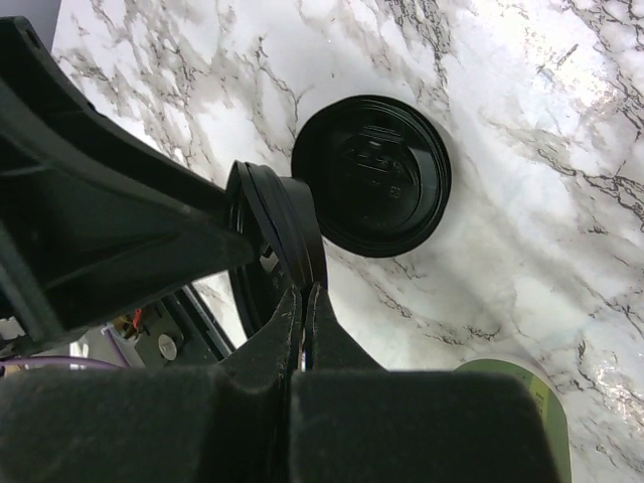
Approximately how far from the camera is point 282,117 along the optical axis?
0.282m

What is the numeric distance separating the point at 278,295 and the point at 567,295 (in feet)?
0.497

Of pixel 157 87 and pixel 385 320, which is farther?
pixel 157 87

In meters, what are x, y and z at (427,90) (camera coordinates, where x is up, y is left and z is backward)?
(0.086, -0.058, -0.221)

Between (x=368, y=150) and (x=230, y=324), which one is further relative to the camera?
(x=230, y=324)

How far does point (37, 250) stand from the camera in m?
0.135

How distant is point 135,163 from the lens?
0.175m

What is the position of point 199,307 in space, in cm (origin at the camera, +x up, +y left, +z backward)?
(-6.3, 12.4, -39.0)

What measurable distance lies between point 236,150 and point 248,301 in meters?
0.177

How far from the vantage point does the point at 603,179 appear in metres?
0.185

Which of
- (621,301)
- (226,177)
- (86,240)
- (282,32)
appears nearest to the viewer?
(86,240)

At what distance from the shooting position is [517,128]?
20.1 centimetres

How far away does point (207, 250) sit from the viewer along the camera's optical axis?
0.166m

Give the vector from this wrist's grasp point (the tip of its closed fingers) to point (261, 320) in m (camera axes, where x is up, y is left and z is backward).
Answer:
(-0.014, 0.022, -0.024)

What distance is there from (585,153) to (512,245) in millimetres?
56

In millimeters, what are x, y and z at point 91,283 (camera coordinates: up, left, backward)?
(-16, 92, -155)

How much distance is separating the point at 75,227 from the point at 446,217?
18.5 cm

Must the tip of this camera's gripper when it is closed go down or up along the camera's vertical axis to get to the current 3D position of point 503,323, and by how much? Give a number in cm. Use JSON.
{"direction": "down", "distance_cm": 2.6}

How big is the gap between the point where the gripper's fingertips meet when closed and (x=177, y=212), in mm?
60

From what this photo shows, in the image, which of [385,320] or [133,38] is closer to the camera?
[385,320]

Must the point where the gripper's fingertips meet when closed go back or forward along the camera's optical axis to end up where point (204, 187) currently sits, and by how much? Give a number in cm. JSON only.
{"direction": "forward", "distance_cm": 4.2}

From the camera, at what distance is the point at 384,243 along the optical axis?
239 millimetres

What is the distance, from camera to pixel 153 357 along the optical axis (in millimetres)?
455

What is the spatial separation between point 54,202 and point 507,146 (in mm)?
205

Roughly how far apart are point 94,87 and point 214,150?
0.624ft

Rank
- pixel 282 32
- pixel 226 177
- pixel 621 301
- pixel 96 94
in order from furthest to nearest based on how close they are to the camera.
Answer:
pixel 96 94
pixel 226 177
pixel 282 32
pixel 621 301

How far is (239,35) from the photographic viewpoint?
0.939ft
